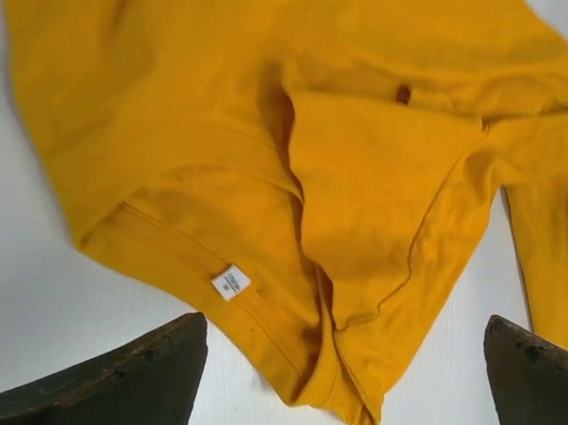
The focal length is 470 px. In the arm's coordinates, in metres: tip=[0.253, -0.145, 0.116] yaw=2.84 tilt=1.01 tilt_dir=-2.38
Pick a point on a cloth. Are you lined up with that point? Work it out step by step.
Cloth: at (286, 141)
Where the gripper would land, going straight down: (215, 296)
Error right in the image ≈ 0.041 m
Error up in the image ≈ 0.082 m
Image right, in the arm's axes = (cos(yaw), sin(yaw)) = (cos(2.84), sin(2.84)) = (-0.955, 0.297)
Image up, in the arm's axes = (-sin(yaw), cos(yaw)) = (-0.297, -0.955)
Move = error right × image right + error up × image up = 0.041 × (-0.955, 0.297) + 0.082 × (-0.297, -0.955) = (-0.064, -0.066) m
Target = tip + move = (0.253, -0.145) + (-0.064, -0.066) = (0.189, -0.211) m
Length of the move = √((-0.064)² + (-0.066)²) = 0.092 m
Lined up (within 0.02 m)? 0.092 ≥ 0.02, so no
